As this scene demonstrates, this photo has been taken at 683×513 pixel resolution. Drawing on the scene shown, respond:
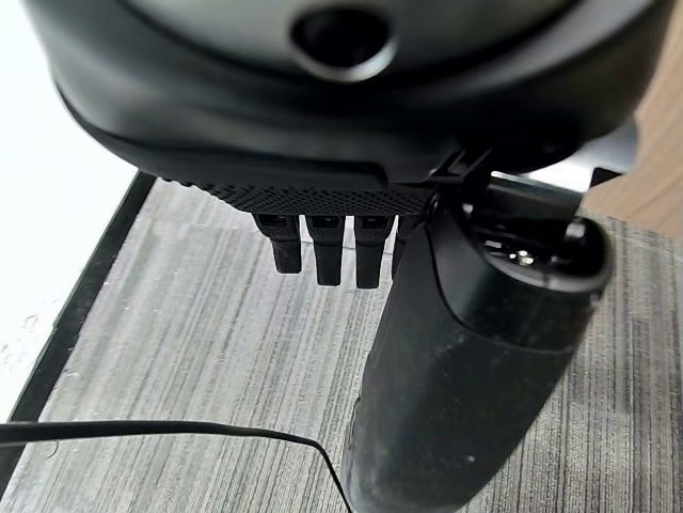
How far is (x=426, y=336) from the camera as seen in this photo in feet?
0.199

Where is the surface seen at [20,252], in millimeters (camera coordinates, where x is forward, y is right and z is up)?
(558, -582, 28)

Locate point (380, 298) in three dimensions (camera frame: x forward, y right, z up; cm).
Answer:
(56.8, 4.1, -5.2)

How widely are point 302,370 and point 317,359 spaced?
30mm

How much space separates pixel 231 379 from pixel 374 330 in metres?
0.259

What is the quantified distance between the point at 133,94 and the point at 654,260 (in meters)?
0.682

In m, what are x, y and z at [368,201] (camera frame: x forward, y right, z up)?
(0.081, 0.003, 0.017)

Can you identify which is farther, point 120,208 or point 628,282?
point 120,208

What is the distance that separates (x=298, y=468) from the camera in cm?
49.1

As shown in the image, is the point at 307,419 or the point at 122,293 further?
the point at 122,293

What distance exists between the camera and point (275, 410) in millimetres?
528

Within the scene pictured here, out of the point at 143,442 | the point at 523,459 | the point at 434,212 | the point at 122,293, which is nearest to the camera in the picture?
the point at 434,212

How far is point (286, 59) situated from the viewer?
0.151ft

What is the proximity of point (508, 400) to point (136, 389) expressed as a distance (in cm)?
69.5

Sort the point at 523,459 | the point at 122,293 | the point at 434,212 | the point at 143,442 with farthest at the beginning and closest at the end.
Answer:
the point at 122,293
the point at 143,442
the point at 523,459
the point at 434,212

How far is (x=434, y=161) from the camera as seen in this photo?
0.058m

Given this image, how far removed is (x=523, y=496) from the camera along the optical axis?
0.435m

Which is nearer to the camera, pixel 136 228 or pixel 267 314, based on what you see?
pixel 267 314

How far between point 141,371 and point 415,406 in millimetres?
679

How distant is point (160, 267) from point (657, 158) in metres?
0.820

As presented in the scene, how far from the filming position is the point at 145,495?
512 mm

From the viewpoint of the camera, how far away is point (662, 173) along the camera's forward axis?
39.4 cm

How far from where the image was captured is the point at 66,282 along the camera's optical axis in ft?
2.073
